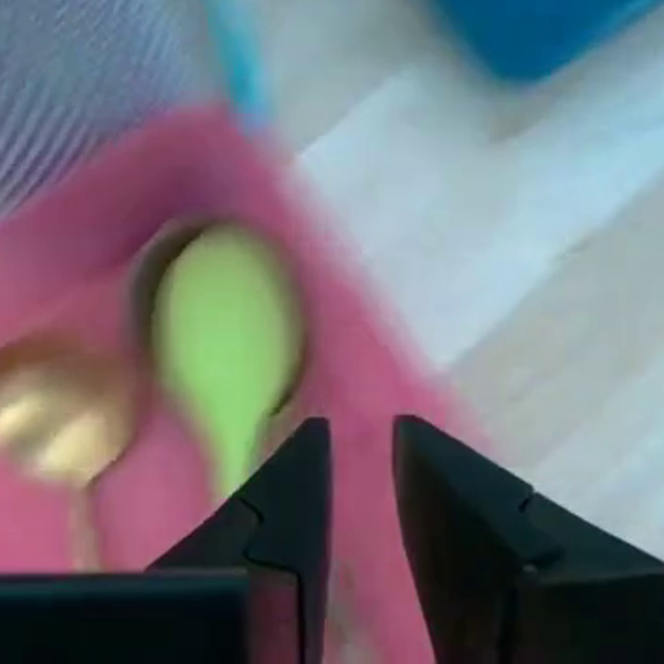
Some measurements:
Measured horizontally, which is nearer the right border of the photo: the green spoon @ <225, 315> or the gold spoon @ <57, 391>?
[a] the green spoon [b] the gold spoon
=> [a] the green spoon
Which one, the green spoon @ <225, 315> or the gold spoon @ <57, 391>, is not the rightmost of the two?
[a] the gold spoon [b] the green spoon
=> [a] the gold spoon
